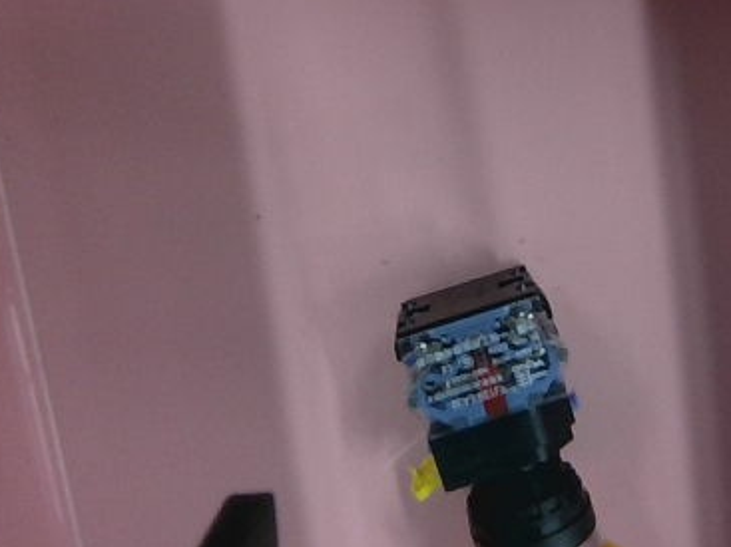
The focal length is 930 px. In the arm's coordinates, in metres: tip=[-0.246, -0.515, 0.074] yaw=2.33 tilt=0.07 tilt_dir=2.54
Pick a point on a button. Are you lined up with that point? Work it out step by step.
Button: at (500, 462)
Spot straight below the gripper: (526, 420)
Offset right in the picture ≈ -0.005 m
Offset up in the picture ≈ -0.010 m
Picture right, in the arm's axes = (cos(yaw), sin(yaw)) = (cos(2.33), sin(2.33)) = (-0.688, 0.725)
Picture up, in the arm's axes = (-sin(yaw), cos(yaw)) = (-0.725, -0.688)
Move = offset right * picture right + offset up * picture up = -0.005 * (-0.688, 0.725) + (-0.010) * (-0.725, -0.688) = (0.011, 0.003) m
Target = tip + move = (-0.246, -0.515) + (0.011, 0.003) = (-0.235, -0.512) m
Length of the move = sqrt(0.011^2 + 0.003^2) = 0.011 m
Lined up (within 0.02 m)? 0.011 < 0.02, so yes
